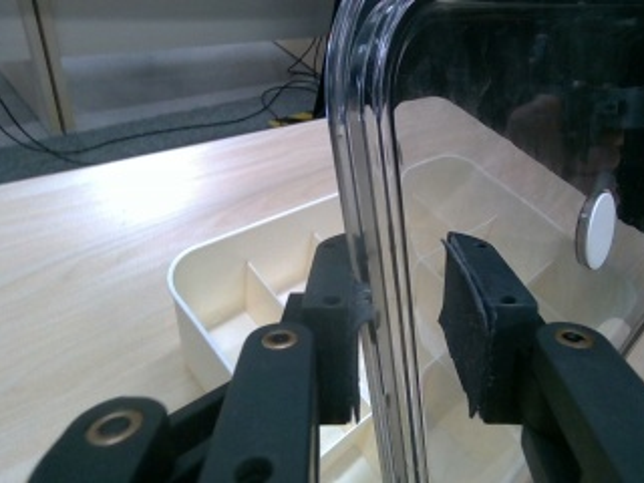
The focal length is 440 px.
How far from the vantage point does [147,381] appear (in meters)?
0.279

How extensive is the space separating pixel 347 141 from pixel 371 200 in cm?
1.2

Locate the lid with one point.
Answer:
(528, 151)

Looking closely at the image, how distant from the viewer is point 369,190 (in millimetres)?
84

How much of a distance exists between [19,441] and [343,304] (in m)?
0.252

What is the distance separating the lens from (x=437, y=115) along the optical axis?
5.74 inches

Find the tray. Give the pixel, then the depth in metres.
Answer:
[226,292], 0.303 metres

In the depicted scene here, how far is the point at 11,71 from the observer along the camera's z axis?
138.2 cm

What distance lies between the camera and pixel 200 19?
1471 mm

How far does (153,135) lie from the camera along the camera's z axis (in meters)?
1.531

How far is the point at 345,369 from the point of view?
0.259 ft

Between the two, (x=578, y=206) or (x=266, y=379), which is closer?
(x=266, y=379)

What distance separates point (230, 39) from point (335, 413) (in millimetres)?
1712

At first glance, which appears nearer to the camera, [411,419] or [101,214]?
[411,419]

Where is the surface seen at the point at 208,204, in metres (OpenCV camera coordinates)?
(-0.100, -0.033, 0.400)

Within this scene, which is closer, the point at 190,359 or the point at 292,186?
the point at 190,359

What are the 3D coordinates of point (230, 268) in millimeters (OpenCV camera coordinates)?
(-59, 18, 289)

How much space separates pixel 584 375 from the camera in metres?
0.059

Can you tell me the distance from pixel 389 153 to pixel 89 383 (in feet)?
0.859
